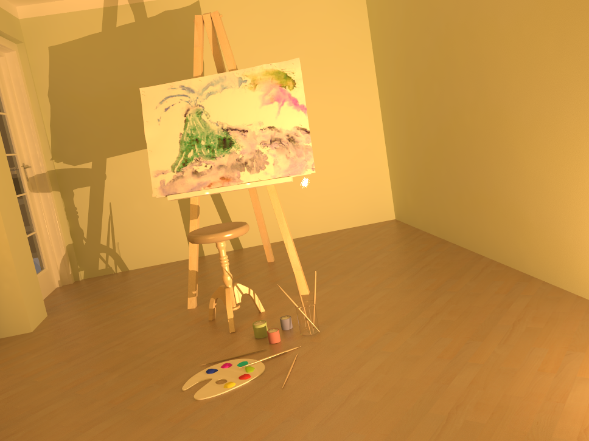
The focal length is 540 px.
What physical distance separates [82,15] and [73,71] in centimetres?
48

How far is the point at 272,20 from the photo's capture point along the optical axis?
15.9 feet

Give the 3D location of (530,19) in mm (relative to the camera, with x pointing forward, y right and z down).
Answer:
(2619, 1136, -972)

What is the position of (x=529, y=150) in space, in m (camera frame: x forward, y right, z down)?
(2.83, 1.22, -0.36)

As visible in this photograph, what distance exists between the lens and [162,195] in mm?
3425

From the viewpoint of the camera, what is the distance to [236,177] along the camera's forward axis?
3366mm

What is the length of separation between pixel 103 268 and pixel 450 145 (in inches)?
126

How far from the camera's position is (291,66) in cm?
334

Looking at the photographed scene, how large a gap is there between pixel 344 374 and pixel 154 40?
11.9 feet

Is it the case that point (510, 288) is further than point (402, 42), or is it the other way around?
point (402, 42)

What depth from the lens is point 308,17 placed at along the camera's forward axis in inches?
192

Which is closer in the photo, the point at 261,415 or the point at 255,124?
the point at 261,415

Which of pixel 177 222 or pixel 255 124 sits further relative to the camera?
pixel 177 222

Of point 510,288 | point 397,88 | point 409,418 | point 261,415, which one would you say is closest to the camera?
point 409,418

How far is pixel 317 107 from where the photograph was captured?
501 centimetres

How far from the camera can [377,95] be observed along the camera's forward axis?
5.08 metres

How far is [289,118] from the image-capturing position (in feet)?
10.9

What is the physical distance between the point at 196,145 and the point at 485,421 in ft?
7.75

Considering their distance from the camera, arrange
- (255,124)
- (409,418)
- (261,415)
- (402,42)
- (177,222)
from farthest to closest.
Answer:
1. (177,222)
2. (402,42)
3. (255,124)
4. (261,415)
5. (409,418)

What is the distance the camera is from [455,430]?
1.72m

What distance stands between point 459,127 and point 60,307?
124 inches

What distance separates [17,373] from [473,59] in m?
3.11

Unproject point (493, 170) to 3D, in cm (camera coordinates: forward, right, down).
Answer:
(324, 119, -30)
